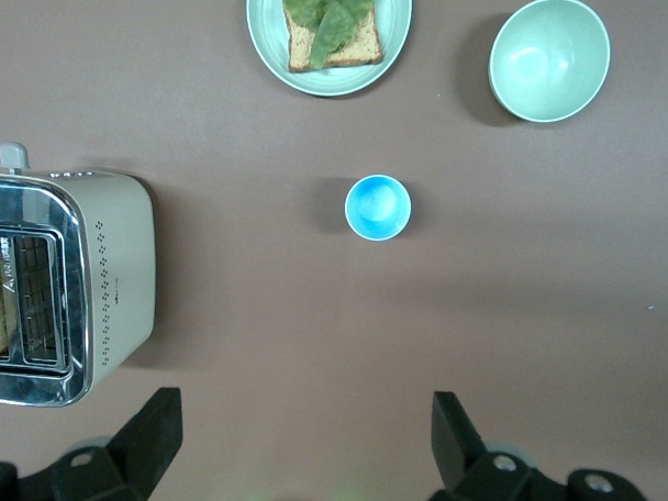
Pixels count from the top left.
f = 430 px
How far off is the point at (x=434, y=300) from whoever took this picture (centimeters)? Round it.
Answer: 61 cm.
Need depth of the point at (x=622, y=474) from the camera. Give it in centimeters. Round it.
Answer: 65 cm.
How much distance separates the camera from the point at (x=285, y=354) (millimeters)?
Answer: 632 mm.
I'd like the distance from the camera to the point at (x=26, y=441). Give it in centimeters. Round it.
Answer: 68 cm.
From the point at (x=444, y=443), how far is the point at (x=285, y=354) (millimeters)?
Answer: 519 mm.
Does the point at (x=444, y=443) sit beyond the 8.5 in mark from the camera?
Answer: No.
